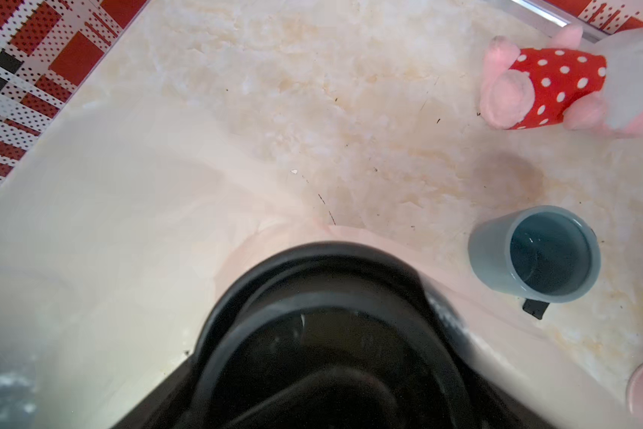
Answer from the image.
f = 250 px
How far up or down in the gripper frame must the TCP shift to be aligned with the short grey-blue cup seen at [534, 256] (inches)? For the arm to point straight at the short grey-blue cup seen at [534, 256], its up/down shift in the gripper's own frame is 2.4 inches down.
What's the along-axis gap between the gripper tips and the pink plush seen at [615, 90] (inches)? The pink plush seen at [615, 90] is 7.7 inches ahead.
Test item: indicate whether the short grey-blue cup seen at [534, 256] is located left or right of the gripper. Easy: right.
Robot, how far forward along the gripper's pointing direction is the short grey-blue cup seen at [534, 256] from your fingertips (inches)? 6.5 inches forward.
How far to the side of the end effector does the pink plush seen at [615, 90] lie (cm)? Approximately 26.0 centimeters to the right.
